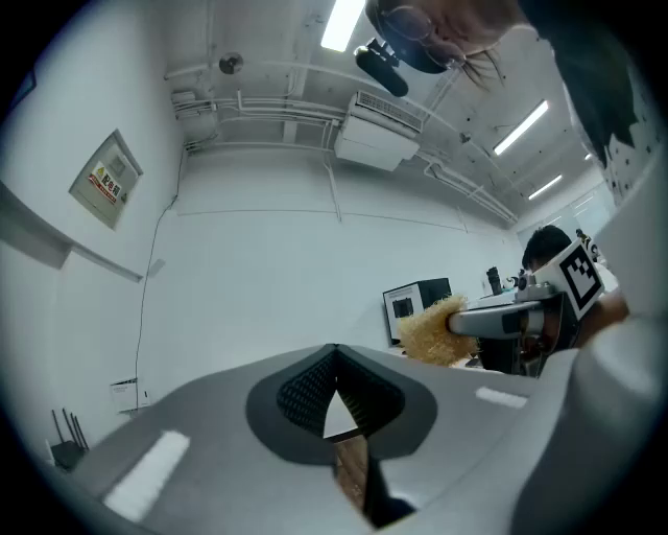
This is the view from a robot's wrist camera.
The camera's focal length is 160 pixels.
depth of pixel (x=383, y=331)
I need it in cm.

133 cm

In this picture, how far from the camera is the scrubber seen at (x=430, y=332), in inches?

6 in

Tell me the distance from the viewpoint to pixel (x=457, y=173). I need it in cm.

177 cm

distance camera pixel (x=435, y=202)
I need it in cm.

223 cm

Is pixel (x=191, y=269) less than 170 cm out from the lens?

yes

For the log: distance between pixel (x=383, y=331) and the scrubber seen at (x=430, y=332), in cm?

132 cm

